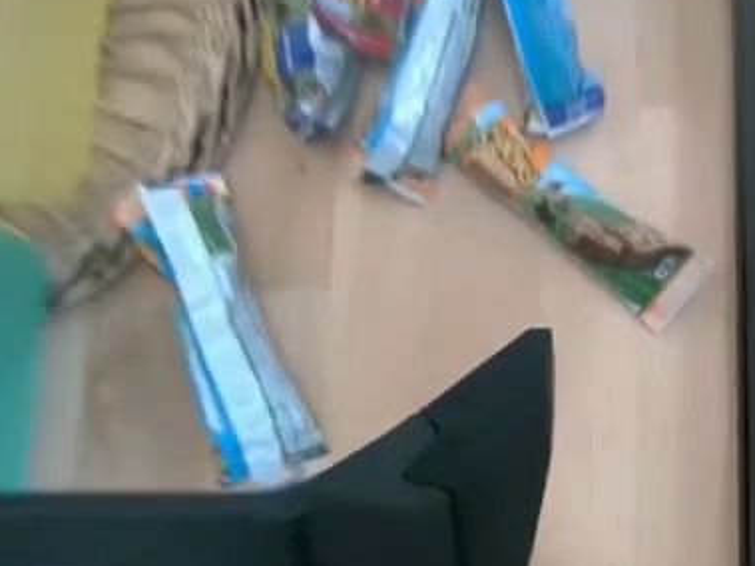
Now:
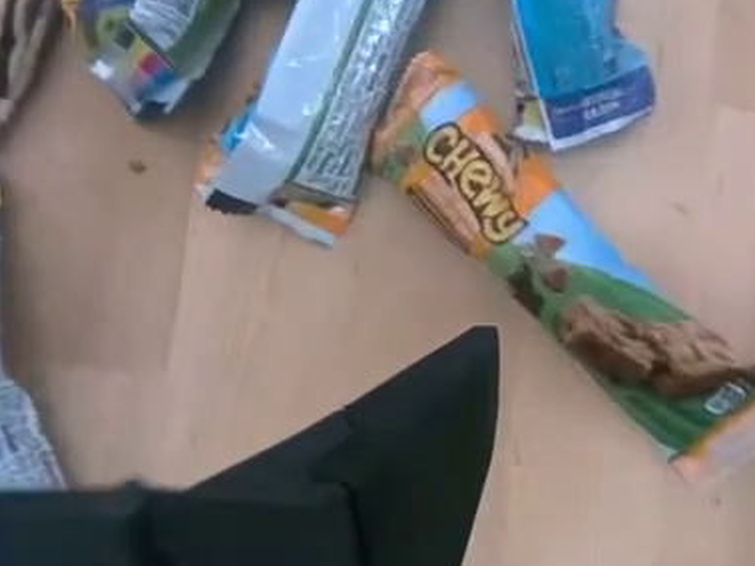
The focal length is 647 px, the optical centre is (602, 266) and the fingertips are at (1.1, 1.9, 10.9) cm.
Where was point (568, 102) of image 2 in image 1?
[557, 108]
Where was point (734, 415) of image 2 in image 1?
[670, 278]
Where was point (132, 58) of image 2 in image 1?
[318, 102]
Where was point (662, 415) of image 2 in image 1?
[629, 282]
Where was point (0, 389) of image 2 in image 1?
[243, 298]
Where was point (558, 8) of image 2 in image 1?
[546, 55]
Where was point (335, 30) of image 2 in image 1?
[423, 77]
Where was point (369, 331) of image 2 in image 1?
[448, 255]
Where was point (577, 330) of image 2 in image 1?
[576, 233]
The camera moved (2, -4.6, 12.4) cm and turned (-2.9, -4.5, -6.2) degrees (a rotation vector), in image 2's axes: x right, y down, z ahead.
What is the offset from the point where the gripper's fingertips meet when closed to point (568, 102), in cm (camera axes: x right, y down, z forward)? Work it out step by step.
In image 1: (557, 108)
Lens distortion: small
Without the rotation = (557, 108) rotated by (2.9, 4.5, 6.2) degrees = (627, 72)
Parallax in x = 627 - 568 = 59 px
Pixels from centre = 627 - 602 = 25 px
Depth = (focal length × move right - pixels from centre × move ahead) / parallax = (647 × 2 - 25 × 12.4) / 59 = (1294 - 310) / 59 = 984 / 59 = 16.7 cm
Right of the camera = (x - centre x) × depth / focal length = (568 - 602) × 16.7 / 647 = -0.9 cm
Down from the camera = (y - centre y) × depth / focal length = (102 - 266) × 16.7 / 647 = -4.2 cm
From the fingertips = (right, down, depth) - fingertips = (-0.9, -4.2, 16.7) - (1.1, 1.9, 10.9) = (-2.0, -6.1, 5.8) cm
Between the fingers? no
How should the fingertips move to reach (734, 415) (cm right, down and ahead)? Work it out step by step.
In image 1: (670, 278)
Lens distortion: small
Without the rotation = (670, 278) rotated by (2.9, 4.5, 6.2) degrees = (722, 255)
Parallax in y = 255 - 415 = -160 px
Pixels from centre = 255 - 266 = -11 px
Depth = (focal length × move down - pixels from centre × move ahead) / parallax = (647 × (-4.6) - (-11) × 12.4) / (-160) = (-2976.2 - (-136.4)) / (-160) = -2839.8 / (-160) = 17.7 cm
Right of the camera = (x - centre x) × depth / focal length = (734 - 602) × 17.7 / 647 = 3.6 cm
Down from the camera = (y - centre y) × depth / focal length = (415 - 266) × 17.7 / 647 = 4.1 cm
From the fingertips = (right, down, depth) - fingertips = (3.6, 4.1, 17.7) - (1.1, 1.9, 10.9) = (2.5, 2.2, 6.8) cm
Between the fingers? no
